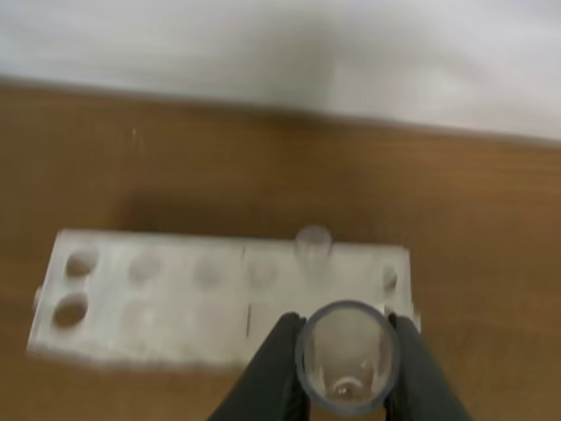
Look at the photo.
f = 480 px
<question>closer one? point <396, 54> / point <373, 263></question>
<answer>point <373, 263></answer>
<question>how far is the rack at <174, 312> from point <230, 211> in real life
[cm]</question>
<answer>12.0cm</answer>
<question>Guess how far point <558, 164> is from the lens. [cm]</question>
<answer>36.5cm</answer>
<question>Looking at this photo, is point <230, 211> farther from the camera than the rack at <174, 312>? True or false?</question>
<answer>true</answer>
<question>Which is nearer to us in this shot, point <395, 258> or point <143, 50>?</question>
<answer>point <395, 258></answer>
